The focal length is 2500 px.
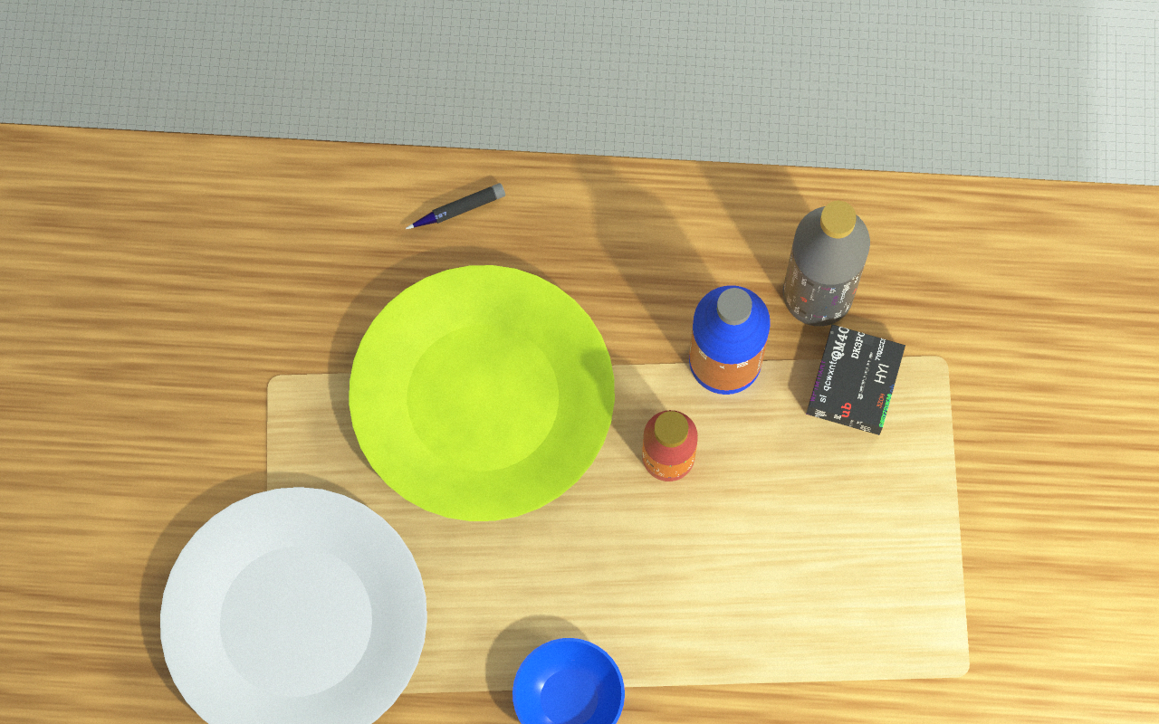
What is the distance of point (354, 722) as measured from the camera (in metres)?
2.227

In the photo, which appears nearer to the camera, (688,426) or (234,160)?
(688,426)

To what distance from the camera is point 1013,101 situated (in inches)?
131.34

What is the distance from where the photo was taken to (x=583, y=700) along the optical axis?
2.246m

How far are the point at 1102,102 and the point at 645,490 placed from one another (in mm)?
1297

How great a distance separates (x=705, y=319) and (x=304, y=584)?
0.439 metres

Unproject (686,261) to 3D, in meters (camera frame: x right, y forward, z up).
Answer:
(0.101, 2.365, 0.094)

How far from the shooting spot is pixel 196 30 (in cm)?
337.6

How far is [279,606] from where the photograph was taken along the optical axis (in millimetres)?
2272

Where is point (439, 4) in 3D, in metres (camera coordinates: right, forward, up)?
(-0.189, 3.383, 0.482)

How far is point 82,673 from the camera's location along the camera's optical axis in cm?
226.2

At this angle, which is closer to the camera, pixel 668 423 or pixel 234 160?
pixel 668 423

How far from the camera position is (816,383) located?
230.0cm

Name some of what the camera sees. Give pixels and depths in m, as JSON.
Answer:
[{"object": "bottle", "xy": [826, 264], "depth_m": 2.193}, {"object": "plate", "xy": [482, 393], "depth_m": 2.326}]

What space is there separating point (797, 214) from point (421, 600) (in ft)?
1.681

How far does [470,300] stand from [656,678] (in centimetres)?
39.3

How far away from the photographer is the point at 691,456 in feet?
7.379
